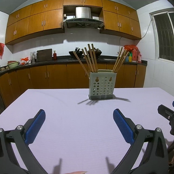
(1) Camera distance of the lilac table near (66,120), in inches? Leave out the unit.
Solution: 11
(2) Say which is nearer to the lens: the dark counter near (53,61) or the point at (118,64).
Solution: point at (118,64)
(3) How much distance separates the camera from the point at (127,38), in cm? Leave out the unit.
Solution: 197
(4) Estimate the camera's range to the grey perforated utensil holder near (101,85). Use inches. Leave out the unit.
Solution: 16
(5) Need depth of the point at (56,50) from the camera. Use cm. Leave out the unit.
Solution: 183
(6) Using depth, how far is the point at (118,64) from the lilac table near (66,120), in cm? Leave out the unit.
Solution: 34
